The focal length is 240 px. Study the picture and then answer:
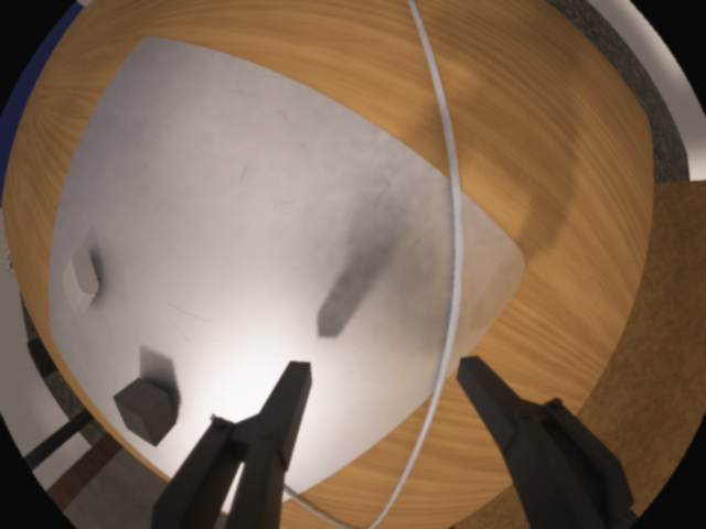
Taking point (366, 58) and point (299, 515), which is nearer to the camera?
point (366, 58)

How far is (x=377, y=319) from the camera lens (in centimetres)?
11.2

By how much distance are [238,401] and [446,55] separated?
24.6cm

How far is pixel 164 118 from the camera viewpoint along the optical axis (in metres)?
0.098

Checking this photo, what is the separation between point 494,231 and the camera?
106mm

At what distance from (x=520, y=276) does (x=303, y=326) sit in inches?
4.70

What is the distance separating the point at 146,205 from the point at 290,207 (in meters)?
0.100

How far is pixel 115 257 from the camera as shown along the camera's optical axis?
10.9 centimetres

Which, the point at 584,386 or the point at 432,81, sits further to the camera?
the point at 584,386

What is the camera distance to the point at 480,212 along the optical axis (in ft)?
0.345

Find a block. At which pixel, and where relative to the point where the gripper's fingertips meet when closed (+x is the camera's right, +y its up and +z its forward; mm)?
[146,411], offset (-154, -50, -4)

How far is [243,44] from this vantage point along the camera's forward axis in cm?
9.3

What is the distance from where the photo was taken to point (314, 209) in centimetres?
10.6

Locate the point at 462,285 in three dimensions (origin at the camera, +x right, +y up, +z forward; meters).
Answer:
(0.055, -0.011, 0.110)

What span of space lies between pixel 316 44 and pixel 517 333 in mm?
207

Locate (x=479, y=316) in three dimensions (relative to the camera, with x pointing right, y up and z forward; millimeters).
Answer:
(67, -28, 112)

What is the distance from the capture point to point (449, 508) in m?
0.142
